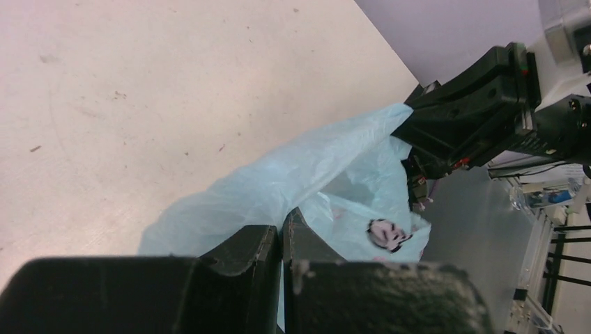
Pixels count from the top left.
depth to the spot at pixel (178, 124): 472 mm
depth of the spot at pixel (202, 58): 517 mm
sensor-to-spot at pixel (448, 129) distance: 268 mm
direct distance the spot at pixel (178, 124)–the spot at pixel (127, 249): 196 mm
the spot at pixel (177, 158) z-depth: 459 mm
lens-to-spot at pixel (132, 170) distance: 426 mm
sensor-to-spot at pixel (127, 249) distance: 401 mm
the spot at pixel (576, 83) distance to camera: 194 mm
